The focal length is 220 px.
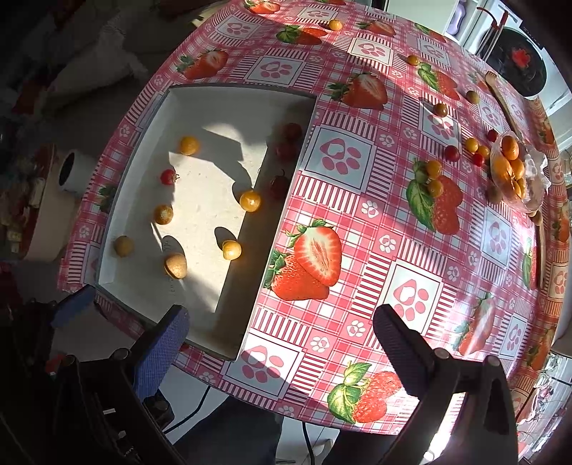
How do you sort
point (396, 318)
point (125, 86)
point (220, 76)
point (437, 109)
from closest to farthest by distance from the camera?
1. point (396, 318)
2. point (437, 109)
3. point (220, 76)
4. point (125, 86)

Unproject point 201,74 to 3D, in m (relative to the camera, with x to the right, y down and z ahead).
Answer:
(-0.129, -0.276, 0.262)

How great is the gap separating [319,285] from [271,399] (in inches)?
5.65

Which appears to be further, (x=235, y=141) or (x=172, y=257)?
(x=235, y=141)

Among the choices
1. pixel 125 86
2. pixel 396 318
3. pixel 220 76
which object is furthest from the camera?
pixel 125 86

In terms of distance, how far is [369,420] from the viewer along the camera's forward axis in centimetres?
19.0

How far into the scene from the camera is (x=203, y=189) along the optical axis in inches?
9.33

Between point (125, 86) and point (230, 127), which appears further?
point (125, 86)

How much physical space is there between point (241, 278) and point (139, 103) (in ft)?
0.94

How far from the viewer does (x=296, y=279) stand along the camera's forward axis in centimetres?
22.2

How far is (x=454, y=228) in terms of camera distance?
0.674 ft

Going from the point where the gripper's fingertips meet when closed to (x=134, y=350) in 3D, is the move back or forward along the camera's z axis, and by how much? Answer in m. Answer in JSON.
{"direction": "back", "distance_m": 0.063}

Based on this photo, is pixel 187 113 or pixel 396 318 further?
pixel 187 113

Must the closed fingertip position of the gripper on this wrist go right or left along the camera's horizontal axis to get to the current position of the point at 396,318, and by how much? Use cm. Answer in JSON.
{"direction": "right", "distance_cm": 5.1}

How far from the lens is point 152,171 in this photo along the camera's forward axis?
249mm

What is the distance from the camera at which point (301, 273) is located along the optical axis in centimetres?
22.3

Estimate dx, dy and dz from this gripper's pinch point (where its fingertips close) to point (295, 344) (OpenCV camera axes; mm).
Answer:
(15, 69, 86)

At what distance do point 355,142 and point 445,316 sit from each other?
0.766ft

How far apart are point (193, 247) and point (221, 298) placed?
2.50 inches

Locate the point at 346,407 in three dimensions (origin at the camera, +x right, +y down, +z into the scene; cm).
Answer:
(7.8, 19.1, 19.8)

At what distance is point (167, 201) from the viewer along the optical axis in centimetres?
24.1

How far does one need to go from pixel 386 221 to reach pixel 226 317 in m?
0.20

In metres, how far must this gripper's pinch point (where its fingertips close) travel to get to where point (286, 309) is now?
0.10

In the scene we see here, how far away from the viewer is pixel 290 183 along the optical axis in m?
0.20

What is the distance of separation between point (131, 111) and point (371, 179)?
33.0 centimetres

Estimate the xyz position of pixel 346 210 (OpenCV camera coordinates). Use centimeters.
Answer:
(6.9, -3.5, 22.3)

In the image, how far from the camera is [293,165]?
230 millimetres
